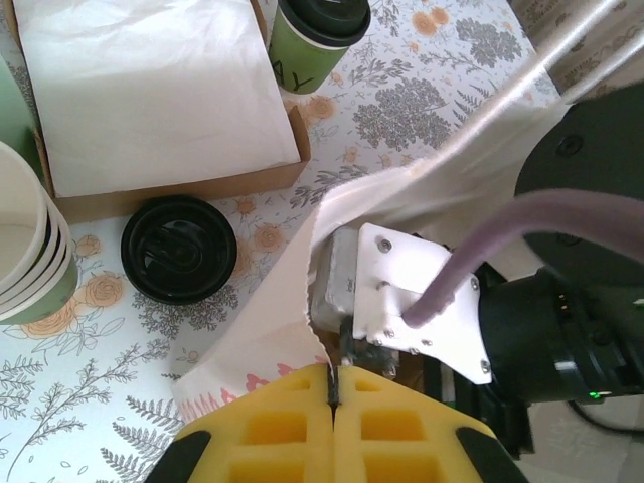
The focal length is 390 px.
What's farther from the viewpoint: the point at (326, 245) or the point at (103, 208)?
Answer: The point at (103, 208).
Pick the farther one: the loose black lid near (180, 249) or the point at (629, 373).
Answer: The loose black lid near (180, 249).
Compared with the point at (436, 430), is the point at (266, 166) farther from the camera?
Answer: Yes.
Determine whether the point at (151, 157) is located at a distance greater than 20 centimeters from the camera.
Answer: Yes.
